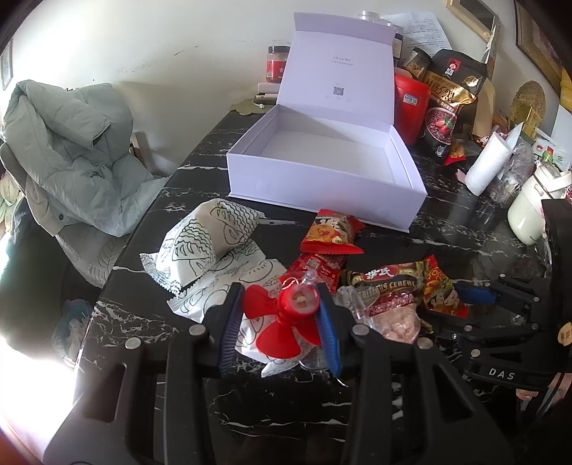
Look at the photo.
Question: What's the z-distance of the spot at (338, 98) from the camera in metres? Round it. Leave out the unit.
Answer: 0.35

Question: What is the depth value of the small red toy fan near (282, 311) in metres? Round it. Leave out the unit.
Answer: 0.10

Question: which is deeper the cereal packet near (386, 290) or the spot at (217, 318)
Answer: cereal packet near (386, 290)

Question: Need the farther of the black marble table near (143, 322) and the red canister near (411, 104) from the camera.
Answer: red canister

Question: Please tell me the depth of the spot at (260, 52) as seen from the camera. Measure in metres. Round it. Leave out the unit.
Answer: 0.47

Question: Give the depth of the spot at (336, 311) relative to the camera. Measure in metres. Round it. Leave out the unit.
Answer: 0.09

